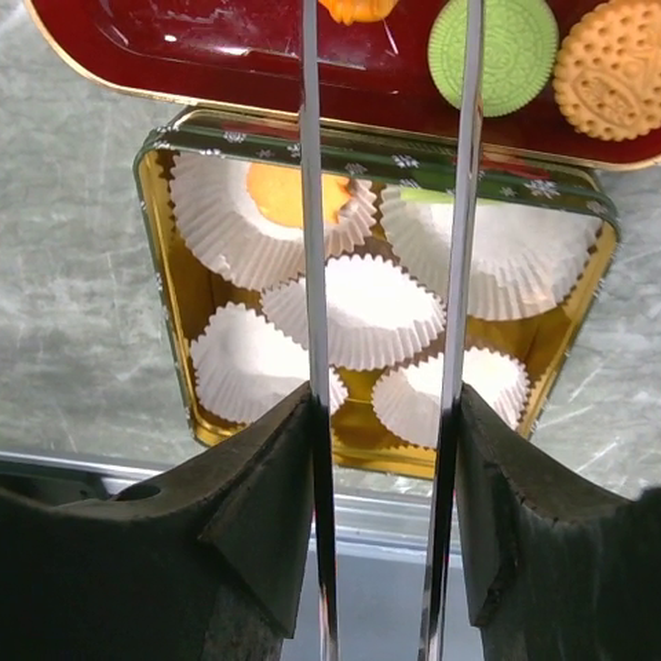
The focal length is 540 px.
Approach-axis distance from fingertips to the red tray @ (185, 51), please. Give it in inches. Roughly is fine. 5
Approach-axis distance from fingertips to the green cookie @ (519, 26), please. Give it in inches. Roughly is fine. 4
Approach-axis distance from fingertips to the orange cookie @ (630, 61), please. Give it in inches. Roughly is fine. 4
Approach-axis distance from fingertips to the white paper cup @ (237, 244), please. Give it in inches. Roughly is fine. 4
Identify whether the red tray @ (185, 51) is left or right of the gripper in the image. left
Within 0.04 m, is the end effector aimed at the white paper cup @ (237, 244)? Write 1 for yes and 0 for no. 0
